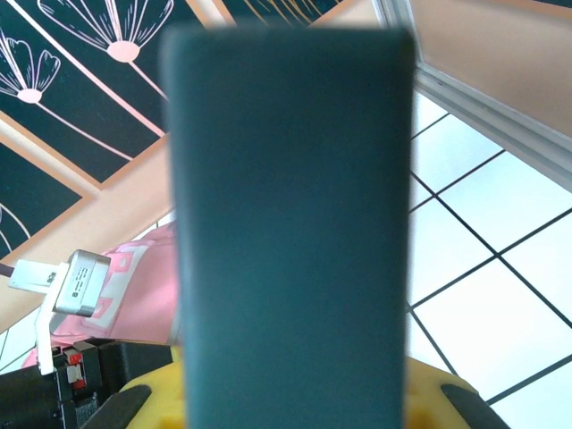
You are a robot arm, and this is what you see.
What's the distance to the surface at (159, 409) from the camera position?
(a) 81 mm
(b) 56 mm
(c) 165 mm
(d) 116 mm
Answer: b
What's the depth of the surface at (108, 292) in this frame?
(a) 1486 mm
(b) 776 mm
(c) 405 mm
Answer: c
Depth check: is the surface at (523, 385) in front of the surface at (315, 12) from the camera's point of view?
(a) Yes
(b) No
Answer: a
